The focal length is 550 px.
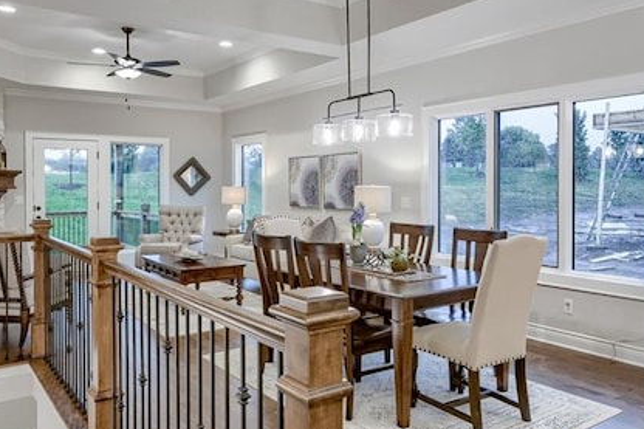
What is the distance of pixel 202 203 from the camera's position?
8919mm

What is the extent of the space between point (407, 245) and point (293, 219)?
8.51ft

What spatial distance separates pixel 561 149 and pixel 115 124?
6131 mm

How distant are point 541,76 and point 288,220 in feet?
10.4

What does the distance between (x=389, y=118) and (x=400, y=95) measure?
90.4 inches

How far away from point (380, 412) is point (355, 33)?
3346 millimetres

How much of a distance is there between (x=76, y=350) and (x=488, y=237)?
2.89 meters

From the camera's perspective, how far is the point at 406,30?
15.6ft

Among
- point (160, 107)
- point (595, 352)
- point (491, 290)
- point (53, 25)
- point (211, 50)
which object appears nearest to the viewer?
point (491, 290)

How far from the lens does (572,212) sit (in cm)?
473

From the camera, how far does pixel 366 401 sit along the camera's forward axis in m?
3.43

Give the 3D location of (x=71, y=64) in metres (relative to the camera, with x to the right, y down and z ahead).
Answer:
(-3.07, -1.84, 6.52)

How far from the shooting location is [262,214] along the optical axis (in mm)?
8291

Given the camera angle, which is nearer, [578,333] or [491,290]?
[491,290]

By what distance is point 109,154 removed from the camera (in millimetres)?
7951

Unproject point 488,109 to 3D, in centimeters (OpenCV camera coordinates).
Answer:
(154, -99, 520)

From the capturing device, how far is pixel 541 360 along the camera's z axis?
14.2 feet

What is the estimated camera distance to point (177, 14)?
415 cm

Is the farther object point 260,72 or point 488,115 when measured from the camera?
point 260,72

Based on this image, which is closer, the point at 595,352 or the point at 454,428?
the point at 454,428

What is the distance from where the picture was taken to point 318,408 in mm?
1309

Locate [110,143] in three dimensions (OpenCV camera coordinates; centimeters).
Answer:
(-315, -106, 799)

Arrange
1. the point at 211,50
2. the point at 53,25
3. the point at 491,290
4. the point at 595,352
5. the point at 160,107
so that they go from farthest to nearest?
1. the point at 160,107
2. the point at 211,50
3. the point at 53,25
4. the point at 595,352
5. the point at 491,290
